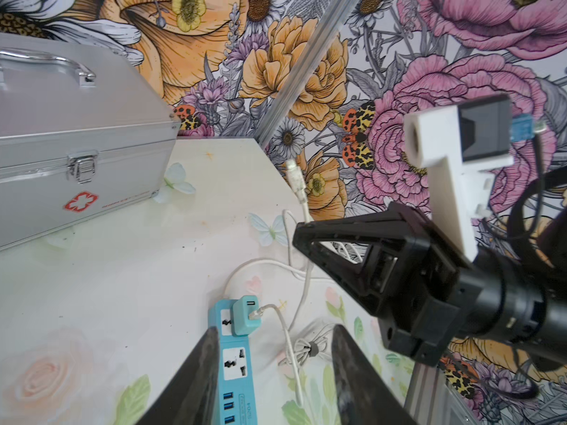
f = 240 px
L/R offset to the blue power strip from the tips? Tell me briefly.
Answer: It comes to 2.0 inches to the left.
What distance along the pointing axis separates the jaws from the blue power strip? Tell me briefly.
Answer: That'd be 3.6 inches.
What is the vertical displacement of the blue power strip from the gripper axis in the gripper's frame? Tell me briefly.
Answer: Approximately 10.1 inches down.
